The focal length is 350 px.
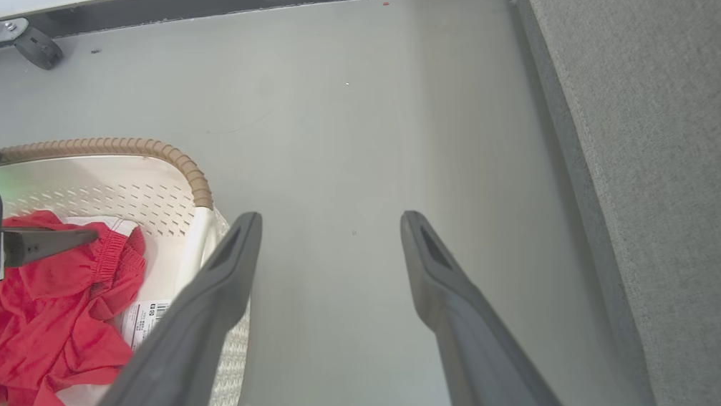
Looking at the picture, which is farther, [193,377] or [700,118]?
[700,118]

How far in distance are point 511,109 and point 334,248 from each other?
0.823ft

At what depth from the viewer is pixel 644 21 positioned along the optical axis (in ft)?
0.597

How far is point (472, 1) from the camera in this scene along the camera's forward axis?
0.477 metres

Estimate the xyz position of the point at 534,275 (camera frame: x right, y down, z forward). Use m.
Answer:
(0.159, 0.066, 0.322)

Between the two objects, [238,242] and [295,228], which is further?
[295,228]

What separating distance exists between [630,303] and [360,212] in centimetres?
23.6

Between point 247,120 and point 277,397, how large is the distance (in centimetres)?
31.8

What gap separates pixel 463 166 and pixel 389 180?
7.9 centimetres

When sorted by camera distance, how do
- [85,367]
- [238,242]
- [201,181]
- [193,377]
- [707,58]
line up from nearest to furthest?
1. [193,377]
2. [238,242]
3. [707,58]
4. [201,181]
5. [85,367]

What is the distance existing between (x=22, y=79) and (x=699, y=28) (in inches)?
31.20

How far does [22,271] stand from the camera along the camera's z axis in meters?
0.292

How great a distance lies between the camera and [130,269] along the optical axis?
1.116ft

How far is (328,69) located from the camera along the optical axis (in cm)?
45.7

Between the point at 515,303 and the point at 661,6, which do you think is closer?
the point at 661,6

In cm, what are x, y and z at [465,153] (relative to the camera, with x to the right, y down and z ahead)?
(11.3, -5.4, 38.3)

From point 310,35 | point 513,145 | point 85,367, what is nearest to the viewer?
point 85,367

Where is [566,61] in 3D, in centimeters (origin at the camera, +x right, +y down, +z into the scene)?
(15.0, -10.3, 25.8)

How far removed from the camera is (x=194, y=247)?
202 mm

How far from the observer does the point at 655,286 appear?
0.568 ft

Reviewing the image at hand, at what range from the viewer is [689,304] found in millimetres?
153

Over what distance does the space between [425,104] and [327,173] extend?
0.470 ft

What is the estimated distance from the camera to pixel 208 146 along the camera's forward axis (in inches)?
16.76
